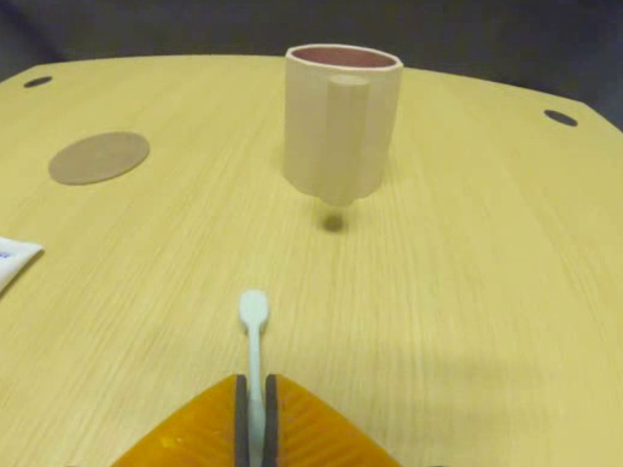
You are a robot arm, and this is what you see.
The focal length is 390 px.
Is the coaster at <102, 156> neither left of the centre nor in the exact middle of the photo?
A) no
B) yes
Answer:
A
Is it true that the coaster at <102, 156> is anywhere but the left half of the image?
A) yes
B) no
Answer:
B
